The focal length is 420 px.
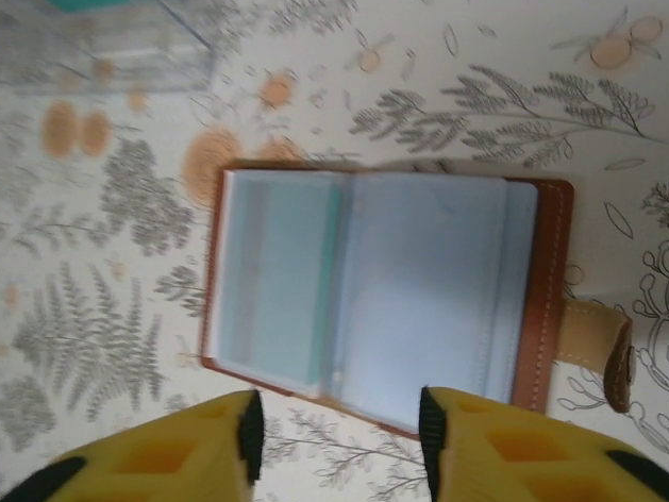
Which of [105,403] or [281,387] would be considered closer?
[281,387]

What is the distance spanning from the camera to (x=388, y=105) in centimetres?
17.4

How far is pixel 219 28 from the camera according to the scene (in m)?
0.218

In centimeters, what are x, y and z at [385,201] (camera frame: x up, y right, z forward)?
(2.0, 2.0, 16.4)

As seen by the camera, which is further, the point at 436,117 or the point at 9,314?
the point at 9,314

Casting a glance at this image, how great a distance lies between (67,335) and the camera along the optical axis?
0.904 ft

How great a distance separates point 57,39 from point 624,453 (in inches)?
14.57

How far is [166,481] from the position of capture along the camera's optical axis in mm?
57

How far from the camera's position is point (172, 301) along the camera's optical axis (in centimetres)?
23.0

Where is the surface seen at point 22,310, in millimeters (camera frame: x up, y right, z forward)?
(-43, -227, 301)

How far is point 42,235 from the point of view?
11.48 inches

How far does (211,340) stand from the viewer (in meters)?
0.204

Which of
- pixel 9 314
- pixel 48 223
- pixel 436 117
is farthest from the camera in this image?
pixel 9 314

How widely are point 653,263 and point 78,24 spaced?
1.136ft

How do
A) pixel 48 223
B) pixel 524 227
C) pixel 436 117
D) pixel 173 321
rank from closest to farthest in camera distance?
pixel 524 227 → pixel 436 117 → pixel 173 321 → pixel 48 223

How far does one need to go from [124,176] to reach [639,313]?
26.4 centimetres

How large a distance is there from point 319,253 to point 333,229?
1.2 cm

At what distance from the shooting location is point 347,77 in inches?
7.22

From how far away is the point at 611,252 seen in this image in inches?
5.39

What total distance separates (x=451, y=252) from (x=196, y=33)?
16.9cm

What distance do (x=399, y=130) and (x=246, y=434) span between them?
0.438 feet

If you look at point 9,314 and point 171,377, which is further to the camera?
point 9,314

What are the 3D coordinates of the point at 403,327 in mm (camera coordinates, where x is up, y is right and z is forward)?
(-29, 27, 160)
